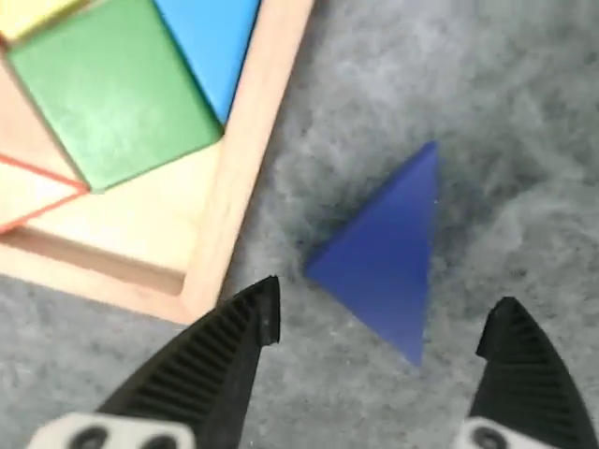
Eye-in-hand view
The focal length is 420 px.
[request] Tell me which of the dark blue triangle at <385, 256> and pixel <299, 371> sits nearer to the lens.
[1] the dark blue triangle at <385, 256> [2] pixel <299, 371>
[reply] [1]
